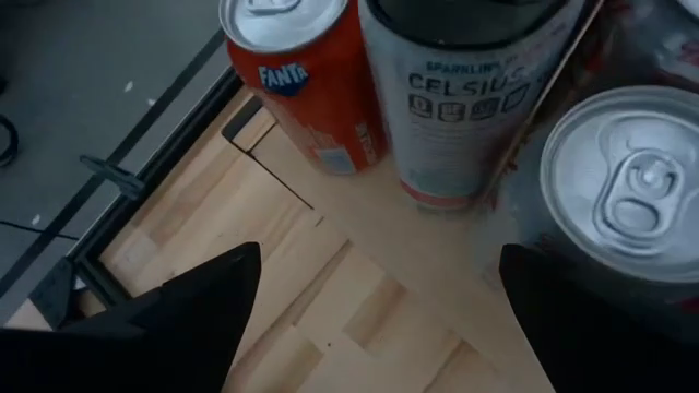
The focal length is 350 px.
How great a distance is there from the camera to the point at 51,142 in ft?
5.171

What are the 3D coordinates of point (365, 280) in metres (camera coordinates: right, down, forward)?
(0.014, 0.082, 0.360)

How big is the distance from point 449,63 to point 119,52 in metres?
2.021

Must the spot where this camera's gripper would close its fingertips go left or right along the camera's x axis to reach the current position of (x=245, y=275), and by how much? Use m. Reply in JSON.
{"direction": "left", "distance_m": 0.038}

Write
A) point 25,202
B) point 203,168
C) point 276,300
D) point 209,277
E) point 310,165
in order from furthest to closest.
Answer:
point 25,202 → point 203,168 → point 276,300 → point 310,165 → point 209,277

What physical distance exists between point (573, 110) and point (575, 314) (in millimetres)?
59

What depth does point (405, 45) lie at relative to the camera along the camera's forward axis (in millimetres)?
84

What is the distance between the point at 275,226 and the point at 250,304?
30.0 centimetres

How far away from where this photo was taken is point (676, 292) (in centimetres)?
8.9

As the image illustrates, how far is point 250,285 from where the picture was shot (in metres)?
0.099

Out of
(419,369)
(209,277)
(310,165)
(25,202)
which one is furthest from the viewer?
(25,202)

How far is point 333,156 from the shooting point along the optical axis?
20.0 cm

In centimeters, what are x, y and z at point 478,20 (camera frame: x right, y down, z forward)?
(2.9, -4.1, 8.0)

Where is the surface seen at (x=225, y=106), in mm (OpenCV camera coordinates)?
(-162, -120, 452)

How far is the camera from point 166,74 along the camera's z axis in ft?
5.067

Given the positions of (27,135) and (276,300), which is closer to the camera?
(276,300)

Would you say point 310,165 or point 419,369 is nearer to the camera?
point 310,165

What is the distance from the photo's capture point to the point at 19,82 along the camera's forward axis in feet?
5.659

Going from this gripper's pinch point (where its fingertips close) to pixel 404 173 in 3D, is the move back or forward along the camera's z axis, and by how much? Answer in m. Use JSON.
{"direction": "forward", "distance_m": 0.065}

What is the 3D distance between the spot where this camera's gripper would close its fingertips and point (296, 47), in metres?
0.081

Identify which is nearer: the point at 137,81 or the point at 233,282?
the point at 233,282

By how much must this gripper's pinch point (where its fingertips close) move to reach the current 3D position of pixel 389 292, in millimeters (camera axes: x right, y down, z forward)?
(27, 73, 242)

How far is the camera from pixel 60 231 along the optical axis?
4.683 ft

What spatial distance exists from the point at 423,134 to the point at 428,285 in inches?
4.54

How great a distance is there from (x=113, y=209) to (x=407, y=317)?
0.361m

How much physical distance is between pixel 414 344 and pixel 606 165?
0.280 metres

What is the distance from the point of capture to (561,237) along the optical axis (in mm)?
94
